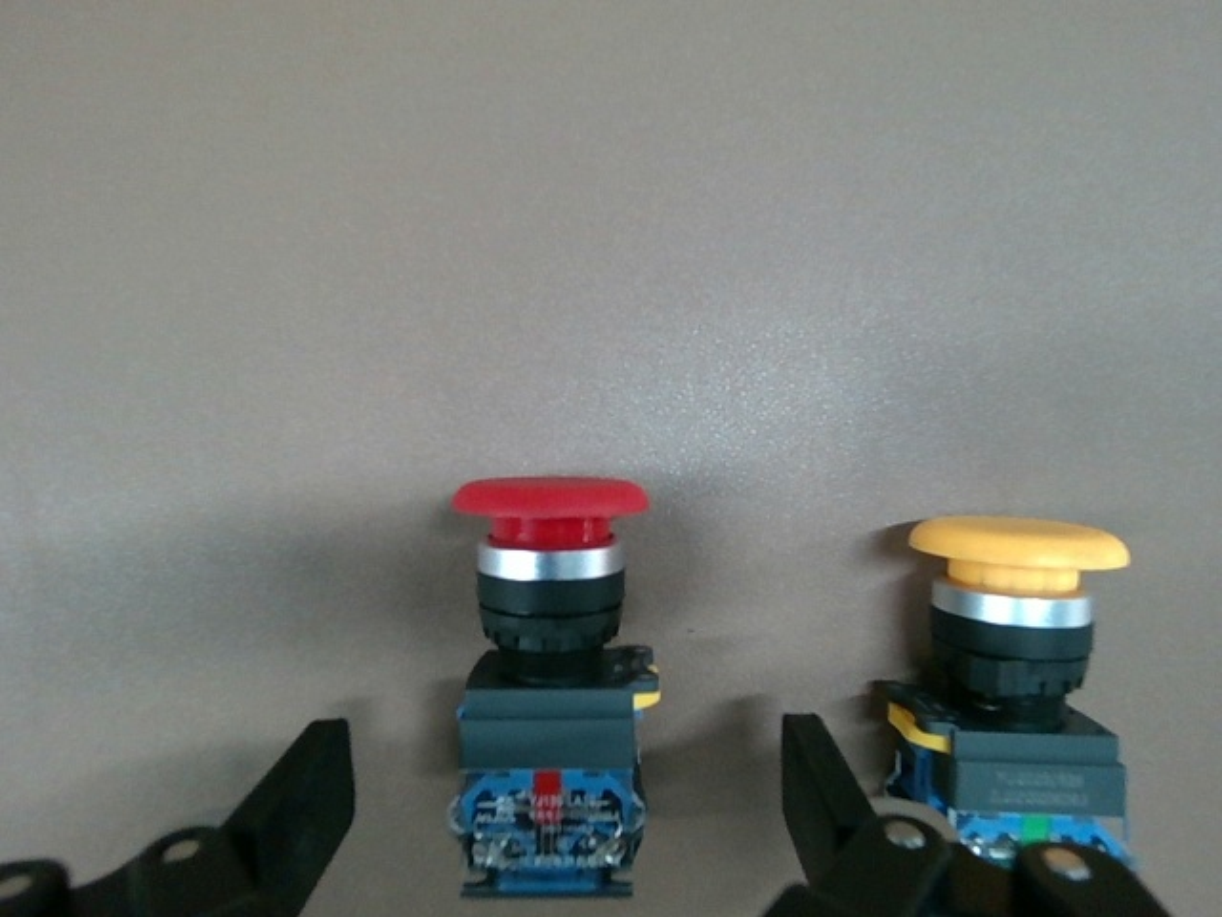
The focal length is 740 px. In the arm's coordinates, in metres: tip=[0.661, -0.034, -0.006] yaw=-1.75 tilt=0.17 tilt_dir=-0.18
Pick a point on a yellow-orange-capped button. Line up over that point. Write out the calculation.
Yellow-orange-capped button: at (1007, 554)
Going straight down, the gripper lands at: (566, 730)
Offset right in the image: about 0.081 m
Offset up in the image: about 0.040 m
Image right, in the arm's axes = (cos(yaw), sin(yaw)) = (cos(-1.75), sin(-1.75)) = (-0.178, -0.984)
Image up, in the arm's axes = (-sin(yaw), cos(yaw)) = (0.984, -0.178)
Move = offset right * image right + offset up * image up = 0.081 * (-0.178, -0.984) + 0.040 * (0.984, -0.178) = (0.025, -0.087) m
New position = tip + move = (0.661, -0.034) + (0.025, -0.087) = (0.686, -0.121) m
Length of the move = sqrt(0.025^2 + (-0.087)^2) = 0.091 m
Already lined up (within 0.02 m)? 0.091 >= 0.02, so no
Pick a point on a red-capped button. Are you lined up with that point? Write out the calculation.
Red-capped button: at (541, 514)
Going straight down, the gripper lands at: (566, 730)
Offset right in the image: about -0.003 m
Offset up in the image: about 0.048 m
Image right, in the arm's axes = (cos(yaw), sin(yaw)) = (cos(-1.75), sin(-1.75)) = (-0.178, -0.984)
Image up, in the arm's axes = (-sin(yaw), cos(yaw)) = (0.984, -0.178)
Move = offset right * image right + offset up * image up = -0.003 * (-0.178, -0.984) + 0.048 * (0.984, -0.178) = (0.048, -0.006) m
New position = tip + move = (0.661, -0.034) + (0.048, -0.006) = (0.709, -0.040) m
Length of the move = sqrt(0.048^2 + (-0.006)^2) = 0.048 m
Lined up (within 0.02 m)? 0.048 >= 0.02, so no
